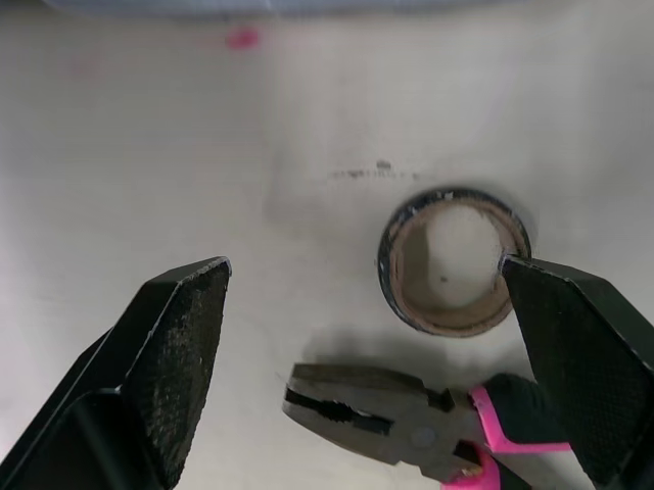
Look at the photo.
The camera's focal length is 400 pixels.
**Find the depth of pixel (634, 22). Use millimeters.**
About 94 mm

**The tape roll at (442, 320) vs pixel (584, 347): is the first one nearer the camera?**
Nope

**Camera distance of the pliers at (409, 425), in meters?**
About 0.115 m

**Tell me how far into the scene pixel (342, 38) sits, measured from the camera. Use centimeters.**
About 9.6 cm

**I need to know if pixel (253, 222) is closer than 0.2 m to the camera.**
Yep

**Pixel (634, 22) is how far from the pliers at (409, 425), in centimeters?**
About 11.8 cm

